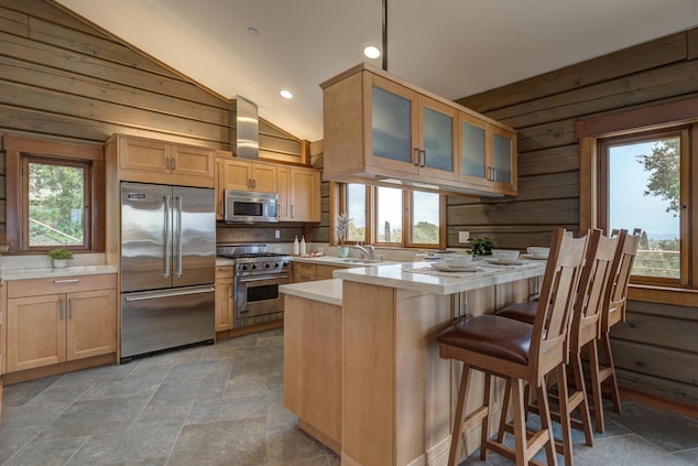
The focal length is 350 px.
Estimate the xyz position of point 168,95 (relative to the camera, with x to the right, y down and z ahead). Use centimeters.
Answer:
(-218, -167, 420)

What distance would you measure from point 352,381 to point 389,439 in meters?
0.30

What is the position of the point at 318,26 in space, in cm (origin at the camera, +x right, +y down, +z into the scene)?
(-27, -181, 304)

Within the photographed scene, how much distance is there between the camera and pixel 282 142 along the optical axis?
522cm

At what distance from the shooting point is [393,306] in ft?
5.02

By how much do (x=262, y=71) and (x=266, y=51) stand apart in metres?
0.37

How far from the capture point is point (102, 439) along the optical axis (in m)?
2.09

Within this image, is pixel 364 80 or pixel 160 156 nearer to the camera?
pixel 364 80

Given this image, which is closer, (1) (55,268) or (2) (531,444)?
(2) (531,444)

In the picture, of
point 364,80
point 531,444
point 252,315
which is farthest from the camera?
point 252,315

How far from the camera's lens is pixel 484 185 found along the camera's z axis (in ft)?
8.92

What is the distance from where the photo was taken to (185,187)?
3.74 meters

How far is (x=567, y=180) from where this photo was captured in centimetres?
283

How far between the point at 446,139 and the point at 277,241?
11.1 feet

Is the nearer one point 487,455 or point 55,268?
point 487,455

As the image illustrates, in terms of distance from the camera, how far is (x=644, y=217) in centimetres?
256

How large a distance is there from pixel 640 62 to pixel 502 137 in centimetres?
99

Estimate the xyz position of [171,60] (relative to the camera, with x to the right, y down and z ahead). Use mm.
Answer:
(-2086, -2029, 4073)

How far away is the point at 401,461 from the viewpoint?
157 centimetres

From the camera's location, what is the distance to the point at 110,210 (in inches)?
139

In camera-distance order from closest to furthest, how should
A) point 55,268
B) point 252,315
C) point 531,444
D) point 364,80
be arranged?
point 531,444 < point 364,80 < point 55,268 < point 252,315

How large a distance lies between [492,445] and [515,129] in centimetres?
255

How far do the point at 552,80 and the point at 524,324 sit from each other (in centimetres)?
225
